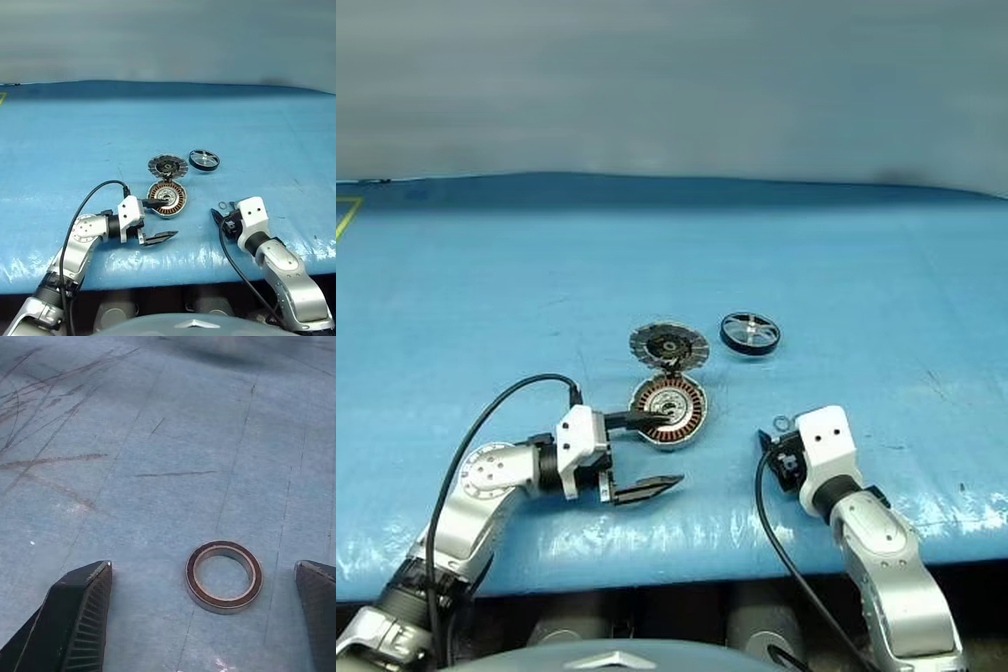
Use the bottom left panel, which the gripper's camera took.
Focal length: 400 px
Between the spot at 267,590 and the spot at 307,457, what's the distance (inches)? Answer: 2.2in
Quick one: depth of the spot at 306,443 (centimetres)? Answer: 14.2cm
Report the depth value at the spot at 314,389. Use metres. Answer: 0.163m
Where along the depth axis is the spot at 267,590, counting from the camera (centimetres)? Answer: 10.5cm
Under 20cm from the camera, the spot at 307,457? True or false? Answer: True
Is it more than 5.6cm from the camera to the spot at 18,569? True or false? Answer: True
